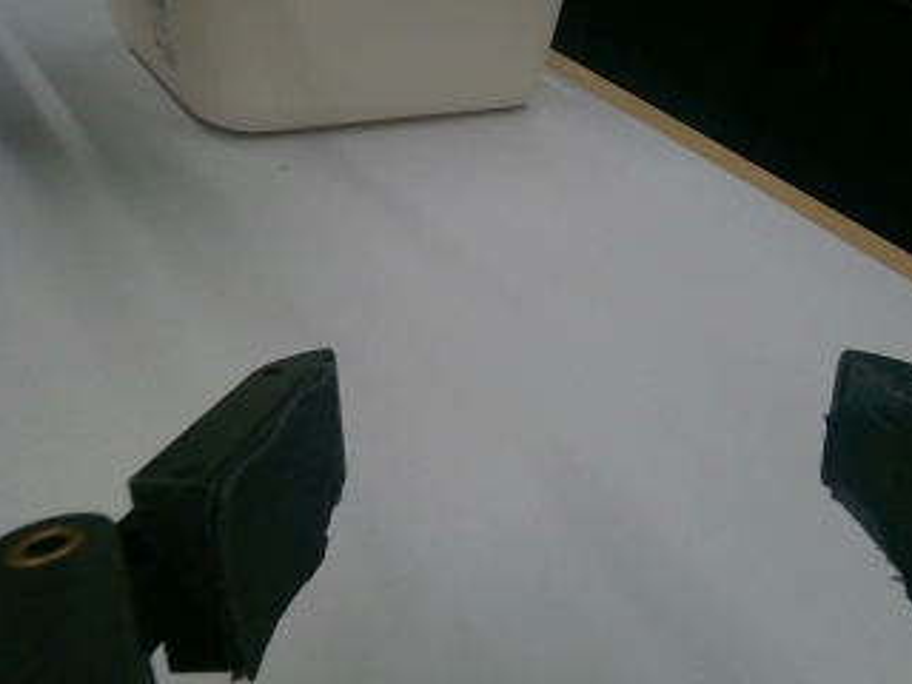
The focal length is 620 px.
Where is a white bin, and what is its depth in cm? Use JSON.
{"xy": [275, 64], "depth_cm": 31.2}
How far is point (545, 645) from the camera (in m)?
0.17
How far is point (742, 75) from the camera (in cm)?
145.0
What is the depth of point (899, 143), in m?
1.45
